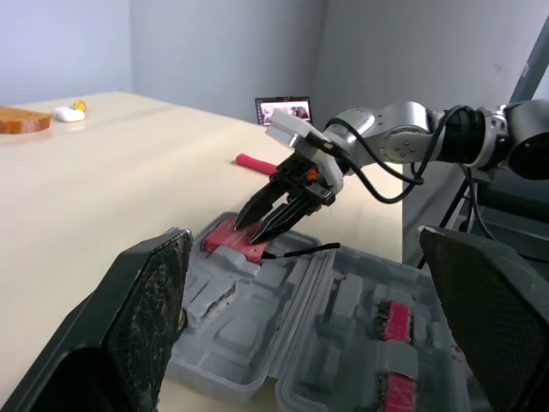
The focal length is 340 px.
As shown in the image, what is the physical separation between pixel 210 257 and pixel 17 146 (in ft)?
1.347

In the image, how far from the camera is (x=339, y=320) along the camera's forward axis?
0.886ft

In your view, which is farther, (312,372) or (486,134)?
(486,134)

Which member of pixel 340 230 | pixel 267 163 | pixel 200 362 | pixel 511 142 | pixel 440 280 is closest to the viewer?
pixel 440 280

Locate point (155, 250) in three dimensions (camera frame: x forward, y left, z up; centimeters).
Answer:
(7.6, 2.8, -1.0)

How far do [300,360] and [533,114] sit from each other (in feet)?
1.030

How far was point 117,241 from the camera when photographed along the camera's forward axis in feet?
1.099

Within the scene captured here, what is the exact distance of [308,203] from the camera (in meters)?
0.343

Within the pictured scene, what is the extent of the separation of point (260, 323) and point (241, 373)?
0.150ft

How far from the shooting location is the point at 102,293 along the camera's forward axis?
0.063 metres

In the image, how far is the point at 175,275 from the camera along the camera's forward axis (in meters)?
0.088

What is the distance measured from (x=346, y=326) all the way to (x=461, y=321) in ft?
0.647

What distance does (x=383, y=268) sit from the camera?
0.335 meters

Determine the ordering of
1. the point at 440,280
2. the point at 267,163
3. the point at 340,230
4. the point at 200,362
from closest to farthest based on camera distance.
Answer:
the point at 440,280 < the point at 200,362 < the point at 340,230 < the point at 267,163

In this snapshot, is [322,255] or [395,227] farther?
[395,227]

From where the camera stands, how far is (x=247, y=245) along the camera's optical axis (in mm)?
330

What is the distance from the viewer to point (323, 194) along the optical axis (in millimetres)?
338

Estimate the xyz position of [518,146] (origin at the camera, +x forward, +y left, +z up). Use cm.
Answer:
(32.1, -23.0, 5.9)

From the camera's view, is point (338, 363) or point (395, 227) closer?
point (338, 363)

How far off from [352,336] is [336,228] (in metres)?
0.174

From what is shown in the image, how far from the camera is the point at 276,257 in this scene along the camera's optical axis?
1.089 feet

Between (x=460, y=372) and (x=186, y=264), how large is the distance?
0.217 metres

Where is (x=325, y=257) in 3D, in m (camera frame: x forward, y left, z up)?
(0.338, -0.047, -0.049)
